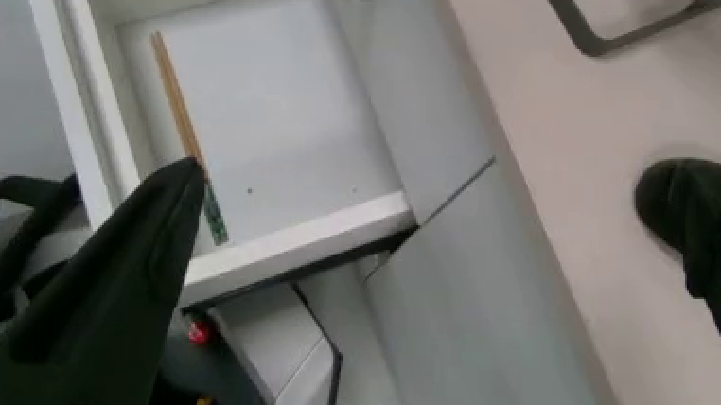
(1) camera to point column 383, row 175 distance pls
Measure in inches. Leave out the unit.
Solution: 25.4
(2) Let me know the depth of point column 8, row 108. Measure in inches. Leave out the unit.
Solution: 38.9
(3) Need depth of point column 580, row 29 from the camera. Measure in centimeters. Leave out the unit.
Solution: 23.4
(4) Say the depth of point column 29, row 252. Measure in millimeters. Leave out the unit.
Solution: 733
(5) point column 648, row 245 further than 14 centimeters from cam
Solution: yes
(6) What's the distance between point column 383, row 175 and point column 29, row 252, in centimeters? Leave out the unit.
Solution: 42.3
